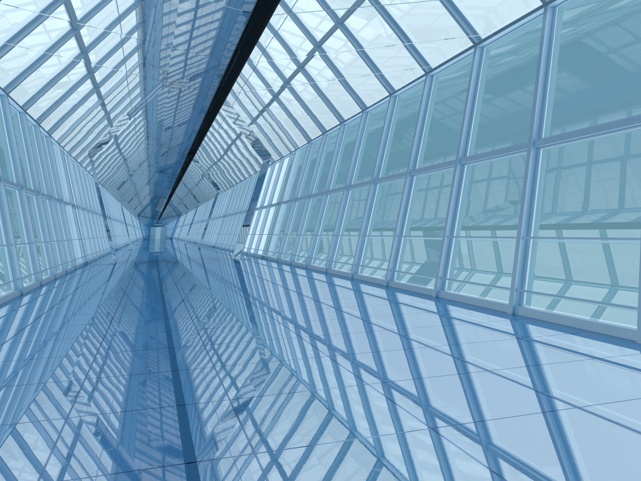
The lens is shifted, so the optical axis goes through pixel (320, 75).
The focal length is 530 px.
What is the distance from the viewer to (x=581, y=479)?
237 cm

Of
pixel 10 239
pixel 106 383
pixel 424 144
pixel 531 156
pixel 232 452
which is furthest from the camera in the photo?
pixel 424 144

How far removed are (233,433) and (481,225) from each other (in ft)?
124

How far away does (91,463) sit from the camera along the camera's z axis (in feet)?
8.67

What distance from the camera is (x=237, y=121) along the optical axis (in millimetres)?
13042

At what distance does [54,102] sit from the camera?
42.8ft

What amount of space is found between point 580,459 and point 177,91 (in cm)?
869

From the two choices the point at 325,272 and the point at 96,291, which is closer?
the point at 96,291

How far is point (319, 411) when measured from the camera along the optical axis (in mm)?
3325

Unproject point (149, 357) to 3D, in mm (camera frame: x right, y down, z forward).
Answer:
(-1573, 2599, 4887)

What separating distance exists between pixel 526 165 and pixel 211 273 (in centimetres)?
1016

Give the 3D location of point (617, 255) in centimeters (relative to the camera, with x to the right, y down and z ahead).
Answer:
(2439, 1477, 4352)

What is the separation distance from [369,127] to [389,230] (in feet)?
24.4

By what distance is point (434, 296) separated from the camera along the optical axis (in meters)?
8.65

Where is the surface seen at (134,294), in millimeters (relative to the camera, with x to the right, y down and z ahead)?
(-3478, 4110, 9932)

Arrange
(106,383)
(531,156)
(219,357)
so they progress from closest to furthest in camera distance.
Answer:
(106,383) < (219,357) < (531,156)

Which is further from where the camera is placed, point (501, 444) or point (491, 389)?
point (491, 389)

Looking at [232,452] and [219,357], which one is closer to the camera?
[232,452]

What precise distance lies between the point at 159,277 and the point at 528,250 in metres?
10.1

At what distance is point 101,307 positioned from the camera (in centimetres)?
832

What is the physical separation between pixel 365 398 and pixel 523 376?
1314 mm

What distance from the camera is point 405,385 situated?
384 cm

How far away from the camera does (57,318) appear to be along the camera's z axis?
23.9 feet
